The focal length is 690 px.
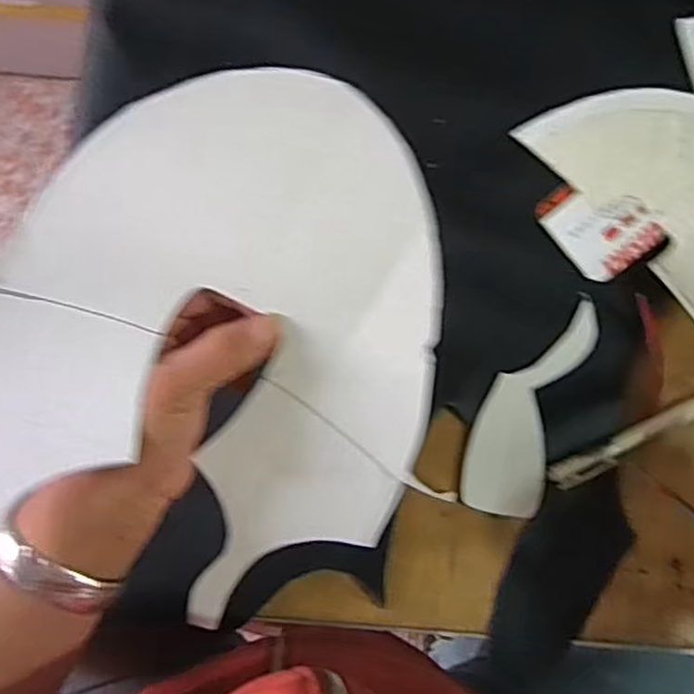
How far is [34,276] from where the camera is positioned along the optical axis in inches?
11.07

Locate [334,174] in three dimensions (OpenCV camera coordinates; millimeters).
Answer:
(-5, -68, 285)

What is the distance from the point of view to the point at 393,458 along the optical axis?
318 millimetres

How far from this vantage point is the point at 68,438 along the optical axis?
27.6 cm

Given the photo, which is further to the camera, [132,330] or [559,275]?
[559,275]

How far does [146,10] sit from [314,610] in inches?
15.19

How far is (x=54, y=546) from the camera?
29.0 centimetres

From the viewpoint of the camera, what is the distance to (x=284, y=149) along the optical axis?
11.07 inches

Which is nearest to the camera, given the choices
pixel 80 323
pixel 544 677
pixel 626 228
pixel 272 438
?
pixel 80 323

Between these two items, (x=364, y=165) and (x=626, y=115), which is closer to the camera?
(x=364, y=165)

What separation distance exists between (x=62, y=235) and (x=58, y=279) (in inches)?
0.69

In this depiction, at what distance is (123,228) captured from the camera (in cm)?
28.1

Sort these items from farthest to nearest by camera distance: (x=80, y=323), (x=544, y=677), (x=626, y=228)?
1. (x=626, y=228)
2. (x=544, y=677)
3. (x=80, y=323)

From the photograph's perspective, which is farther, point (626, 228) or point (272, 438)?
point (626, 228)

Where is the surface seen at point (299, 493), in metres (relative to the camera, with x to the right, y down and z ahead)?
(-0.022, 0.072, 0.330)

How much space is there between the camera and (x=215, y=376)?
11.39 inches

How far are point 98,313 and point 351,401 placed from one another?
0.374 ft

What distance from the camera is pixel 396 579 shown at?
1.299 feet

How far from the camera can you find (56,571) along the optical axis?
293 mm

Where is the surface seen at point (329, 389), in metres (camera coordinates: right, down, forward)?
(-0.008, 0.021, 0.313)

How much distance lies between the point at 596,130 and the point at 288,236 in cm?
25.7

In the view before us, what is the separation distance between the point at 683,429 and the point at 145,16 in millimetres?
422

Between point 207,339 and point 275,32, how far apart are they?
26.7 cm
